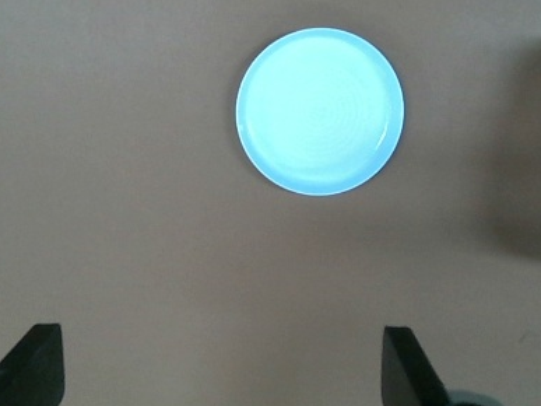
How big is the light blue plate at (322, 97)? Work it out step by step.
Actual size ≈ 18.6 cm
Edge pixels: (320, 28), (320, 195)
Apparent size = 195 − 28 = 167 px
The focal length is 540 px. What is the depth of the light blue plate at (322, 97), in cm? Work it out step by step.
Depth = focal length × actual size / apparent size = 540 × 18.6 / 167 = 60.1 cm
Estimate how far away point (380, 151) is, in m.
0.61
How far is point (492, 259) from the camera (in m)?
0.64
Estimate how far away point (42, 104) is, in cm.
62.2
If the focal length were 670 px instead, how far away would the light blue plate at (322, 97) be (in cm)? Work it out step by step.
Depth = focal length × actual size / apparent size = 670 × 18.6 / 167 = 74.6 cm
